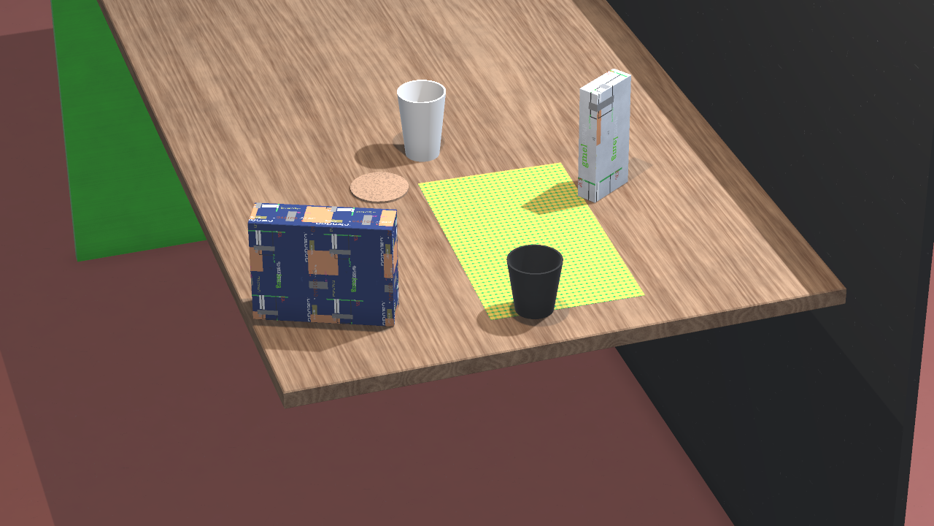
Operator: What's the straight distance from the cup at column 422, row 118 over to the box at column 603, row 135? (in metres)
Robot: 0.3
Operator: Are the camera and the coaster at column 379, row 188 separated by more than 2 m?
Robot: Yes.
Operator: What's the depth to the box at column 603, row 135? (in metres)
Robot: 4.1
